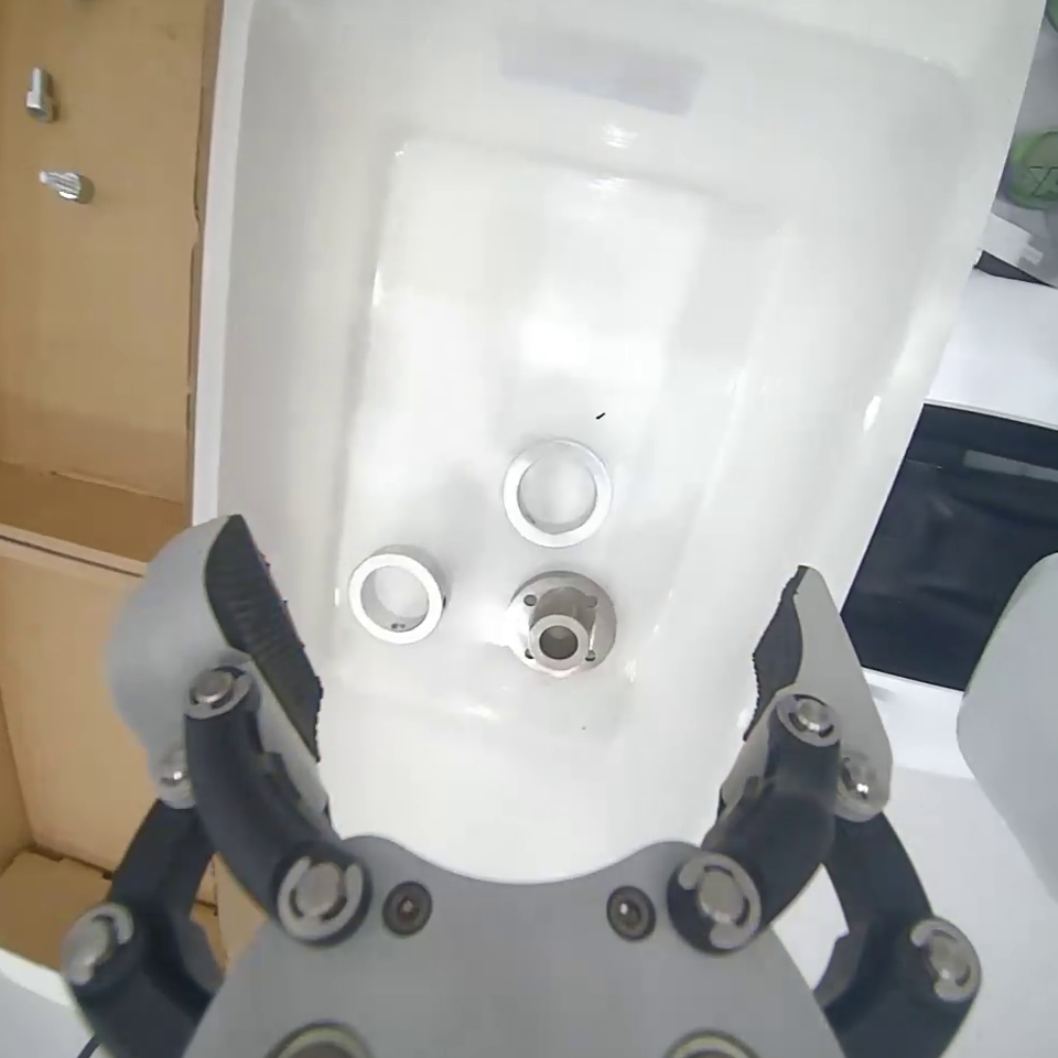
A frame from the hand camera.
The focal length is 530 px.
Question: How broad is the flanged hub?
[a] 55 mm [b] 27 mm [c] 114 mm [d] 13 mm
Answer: [a] 55 mm

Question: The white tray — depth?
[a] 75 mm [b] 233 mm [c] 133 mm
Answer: [b] 233 mm

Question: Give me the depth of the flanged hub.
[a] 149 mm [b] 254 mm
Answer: [b] 254 mm

